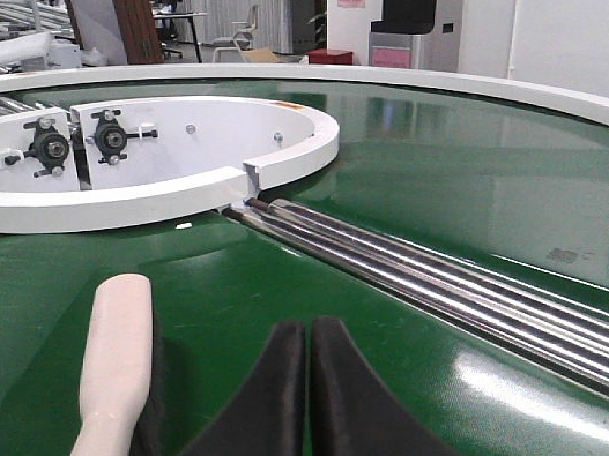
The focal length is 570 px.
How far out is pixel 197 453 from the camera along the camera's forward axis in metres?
0.077

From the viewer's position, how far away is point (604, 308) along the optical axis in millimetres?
475

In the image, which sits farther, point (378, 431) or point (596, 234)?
point (596, 234)

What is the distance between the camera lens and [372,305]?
0.475 meters

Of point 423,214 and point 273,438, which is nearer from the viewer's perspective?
point 273,438

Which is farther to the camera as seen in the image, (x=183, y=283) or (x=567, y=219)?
(x=567, y=219)

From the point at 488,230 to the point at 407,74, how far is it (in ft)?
3.079

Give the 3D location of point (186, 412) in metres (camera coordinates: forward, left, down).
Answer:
(0.365, 0.074, 0.117)

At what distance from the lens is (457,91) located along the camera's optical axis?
1387mm

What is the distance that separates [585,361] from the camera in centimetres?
41.2

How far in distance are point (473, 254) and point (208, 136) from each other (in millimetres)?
710

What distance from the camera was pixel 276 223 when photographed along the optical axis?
652mm

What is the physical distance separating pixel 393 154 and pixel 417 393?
0.580m

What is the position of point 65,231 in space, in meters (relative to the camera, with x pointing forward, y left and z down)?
(0.613, 0.255, 0.003)

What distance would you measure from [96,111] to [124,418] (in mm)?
916

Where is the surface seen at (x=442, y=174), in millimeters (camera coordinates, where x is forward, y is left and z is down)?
(803, -194, -75)

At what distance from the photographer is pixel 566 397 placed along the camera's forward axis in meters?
0.368

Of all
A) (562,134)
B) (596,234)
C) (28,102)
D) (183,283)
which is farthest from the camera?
(28,102)

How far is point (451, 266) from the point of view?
0.546m

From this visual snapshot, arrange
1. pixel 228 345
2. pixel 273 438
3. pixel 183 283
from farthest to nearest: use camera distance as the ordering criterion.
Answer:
pixel 183 283 → pixel 228 345 → pixel 273 438

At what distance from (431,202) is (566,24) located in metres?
2.988

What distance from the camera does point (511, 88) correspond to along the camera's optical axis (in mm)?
1277

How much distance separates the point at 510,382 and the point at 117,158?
3.026ft
